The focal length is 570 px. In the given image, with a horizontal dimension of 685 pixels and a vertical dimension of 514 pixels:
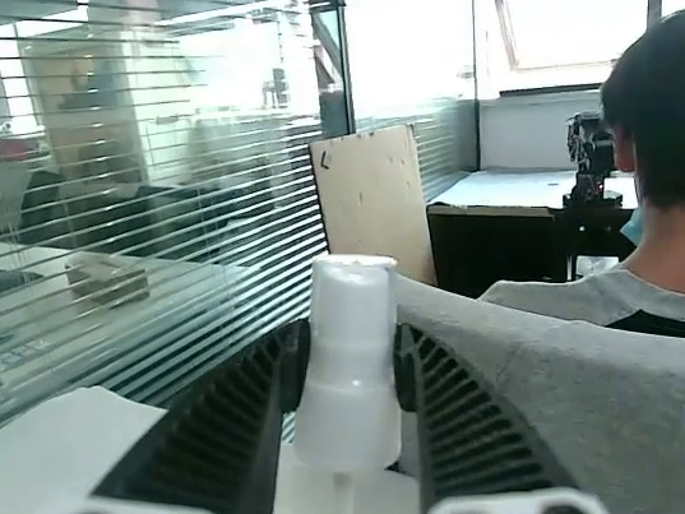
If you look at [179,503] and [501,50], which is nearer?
[179,503]

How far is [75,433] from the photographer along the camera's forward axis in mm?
737

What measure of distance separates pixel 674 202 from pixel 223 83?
0.916 m

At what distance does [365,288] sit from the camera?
0.131 metres

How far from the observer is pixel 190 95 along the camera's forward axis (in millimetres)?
1130

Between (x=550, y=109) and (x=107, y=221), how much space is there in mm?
2096

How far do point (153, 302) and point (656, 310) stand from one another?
811 mm

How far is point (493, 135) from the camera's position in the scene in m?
2.630

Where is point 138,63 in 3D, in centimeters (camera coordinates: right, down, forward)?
(-35.6, -33.9, 102.7)

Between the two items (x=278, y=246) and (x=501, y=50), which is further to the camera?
(x=501, y=50)

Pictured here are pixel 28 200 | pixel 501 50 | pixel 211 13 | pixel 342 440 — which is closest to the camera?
pixel 342 440

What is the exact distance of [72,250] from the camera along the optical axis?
913 mm

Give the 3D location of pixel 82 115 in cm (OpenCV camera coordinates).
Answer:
(-41.2, -22.5, 93.3)

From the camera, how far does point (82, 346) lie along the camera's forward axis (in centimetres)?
92.2

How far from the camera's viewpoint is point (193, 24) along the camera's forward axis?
1.140 metres

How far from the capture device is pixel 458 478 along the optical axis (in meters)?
0.084

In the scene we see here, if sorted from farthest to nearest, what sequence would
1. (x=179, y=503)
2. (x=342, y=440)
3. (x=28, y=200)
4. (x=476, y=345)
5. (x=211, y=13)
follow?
1. (x=211, y=13)
2. (x=28, y=200)
3. (x=476, y=345)
4. (x=342, y=440)
5. (x=179, y=503)

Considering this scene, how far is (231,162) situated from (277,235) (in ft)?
0.680

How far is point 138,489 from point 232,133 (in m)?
1.202

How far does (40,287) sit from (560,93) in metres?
2.254

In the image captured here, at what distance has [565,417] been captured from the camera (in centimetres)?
44.0

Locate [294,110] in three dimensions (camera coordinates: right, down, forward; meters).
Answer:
(-0.119, -0.362, 1.425)

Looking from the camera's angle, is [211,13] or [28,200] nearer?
[28,200]
